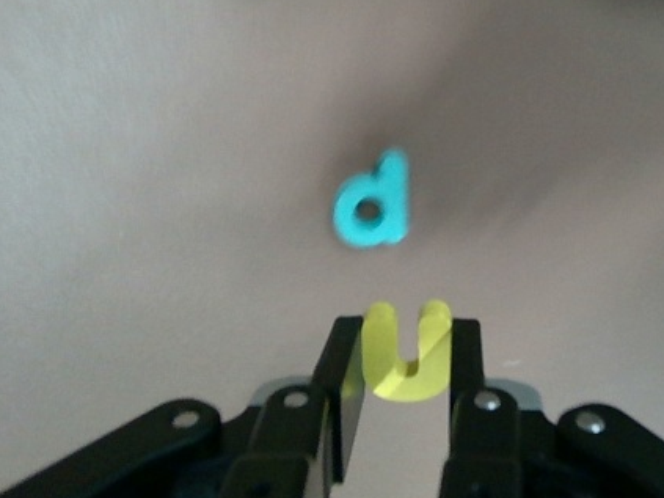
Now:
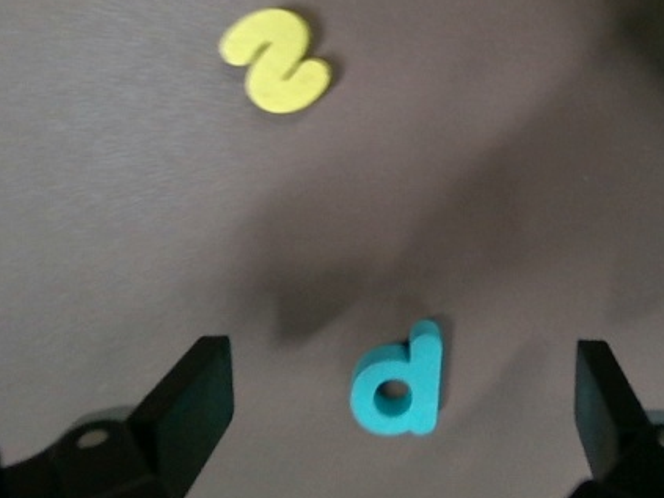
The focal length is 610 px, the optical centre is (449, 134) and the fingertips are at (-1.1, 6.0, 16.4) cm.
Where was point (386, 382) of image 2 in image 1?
[362, 201]
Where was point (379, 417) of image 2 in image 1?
[357, 230]
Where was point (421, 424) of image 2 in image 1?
[393, 235]
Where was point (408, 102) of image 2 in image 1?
out of view
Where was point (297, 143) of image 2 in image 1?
[274, 10]
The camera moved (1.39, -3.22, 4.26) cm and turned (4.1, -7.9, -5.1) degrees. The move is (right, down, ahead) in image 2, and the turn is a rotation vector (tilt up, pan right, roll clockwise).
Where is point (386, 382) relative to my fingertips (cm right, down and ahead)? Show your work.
Match in image 1: (362, 201)
Lens distortion: small
With the camera's turn undone = (362, 201) rotated by (-4.1, 7.9, 5.1) degrees = (439, 240)
Parallax in y = 240 - 382 = -142 px
Pixels from centre = 240 - 134 = 106 px
Depth = (focal length × move down - pixels from centre × move ahead) / parallax = (610 × (-3.22) - 106 × 4.26) / (-142) = (-1964.2 - 451.56) / (-142) = -2415.76 / (-142) = 17.0 cm
Right of the camera = (x - centre x) × depth / focal length = (386 - 449) × 17.0 / 610 = -1.8 cm
Down from the camera = (y - centre y) × depth / focal length = (382 - 134) × 17.0 / 610 = 6.9 cm
Offset = (right, down, depth) - fingertips = (-1.8, 6.9, 17.0) - (-1.1, 6.0, 16.4) = (-0.7, 0.9, 0.6) cm
Would closing now pinch that exact spot? maybe
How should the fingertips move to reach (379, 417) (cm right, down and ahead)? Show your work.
Match in image 1: (357, 230)
Lens distortion: small
With the camera's turn undone = (357, 230) rotated by (-4.1, 7.9, 5.1) degrees = (431, 269)
Parallax in y = 269 - 417 = -148 px
Pixels from centre = 269 - 134 = 135 px
Depth = (focal length × move down - pixels from centre × move ahead) / parallax = (610 × (-3.22) - 135 × 4.26) / (-148) = (-1964.2 - 575.1) / (-148) = -2539.3 / (-148) = 17.2 cm
Right of the camera = (x - centre x) × depth / focal length = (379 - 449) × 17.2 / 610 = -2.0 cm
Down from the camera = (y - centre y) × depth / focal length = (417 - 134) × 17.2 / 610 = 8.0 cm
Offset = (right, down, depth) - fingertips = (-2.0, 8.0, 17.2) - (-1.1, 6.0, 16.4) = (-0.9, 2.0, 0.8) cm
Would closing now pinch that exact spot? no
